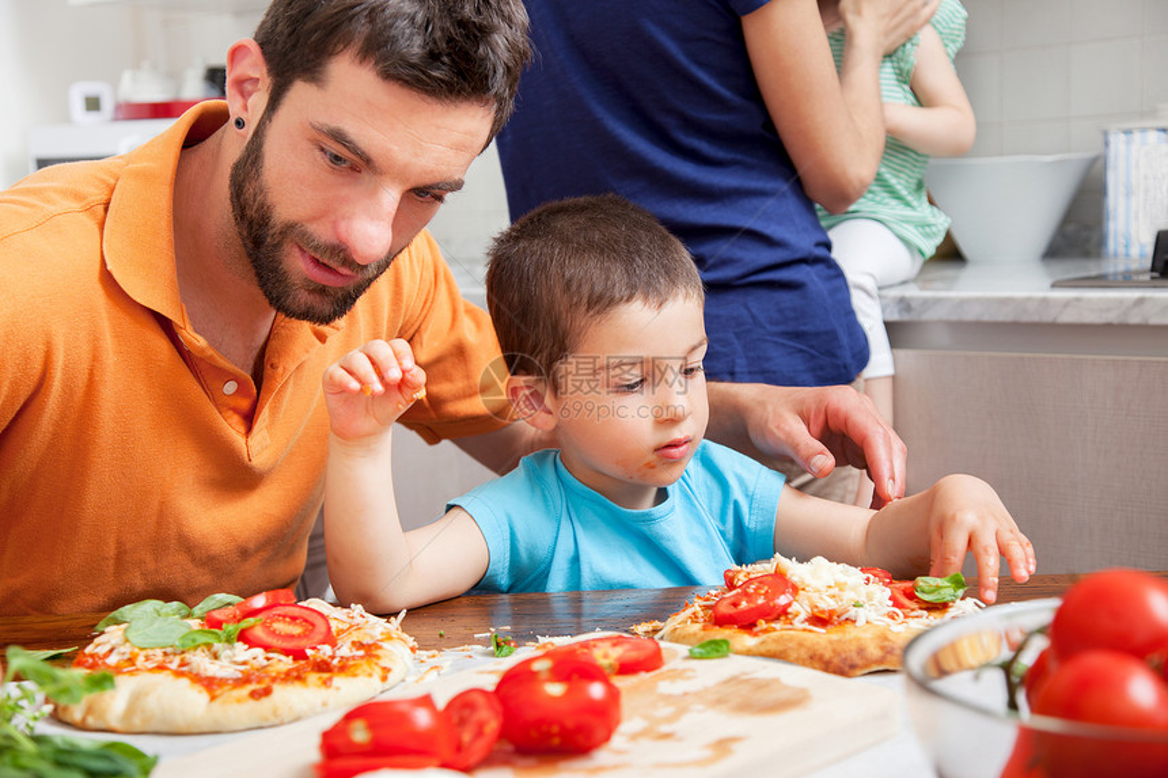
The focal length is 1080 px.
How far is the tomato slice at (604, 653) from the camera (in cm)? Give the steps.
Edges: (555, 649), (655, 640)
Actual span ≈ 6.2 cm
Span in pixels = √((655 - 555)² + (649 - 640)²) = 100 px
Distance from the camera = focal length · actual span / span in pixels = 1080 · 6.2 / 100 = 67.0 cm
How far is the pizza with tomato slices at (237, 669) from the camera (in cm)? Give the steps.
Edges: (54, 706), (411, 662)
Actual span ≈ 23.6 cm
Span in pixels = √((411 - 54)² + (706 - 662)²) = 360 px
Distance from the camera = focal length · actual span / span in pixels = 1080 · 23.6 / 360 = 70.8 cm
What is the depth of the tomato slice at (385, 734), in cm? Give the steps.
Edges: (320, 740), (448, 732)
Actual span ≈ 6.1 cm
Span in pixels = √((448 - 320)² + (740 - 732)²) = 128 px
Distance from the camera = focal length · actual span / span in pixels = 1080 · 6.1 / 128 = 51.5 cm
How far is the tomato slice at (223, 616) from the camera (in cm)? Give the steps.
Edges: (205, 623), (239, 612)
Actual span ≈ 2.5 cm
Span in pixels = √((239 - 205)² + (623 - 612)²) = 36 px
Distance from the camera = focal length · actual span / span in pixels = 1080 · 2.5 / 36 = 75.0 cm
